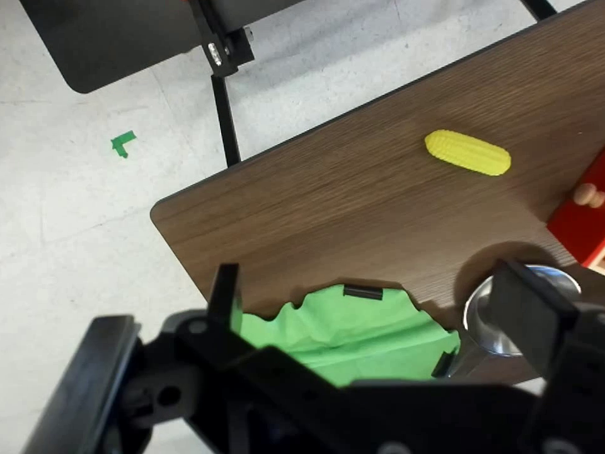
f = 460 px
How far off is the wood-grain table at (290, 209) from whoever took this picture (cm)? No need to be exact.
about 54 centimetres
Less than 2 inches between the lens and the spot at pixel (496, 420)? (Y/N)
N
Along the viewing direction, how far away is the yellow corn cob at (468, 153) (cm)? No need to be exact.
about 47 centimetres
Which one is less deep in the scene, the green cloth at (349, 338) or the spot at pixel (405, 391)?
the spot at pixel (405, 391)
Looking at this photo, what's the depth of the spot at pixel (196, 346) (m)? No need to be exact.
about 0.11 metres
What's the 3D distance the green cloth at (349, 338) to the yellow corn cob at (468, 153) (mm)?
about 291 millimetres
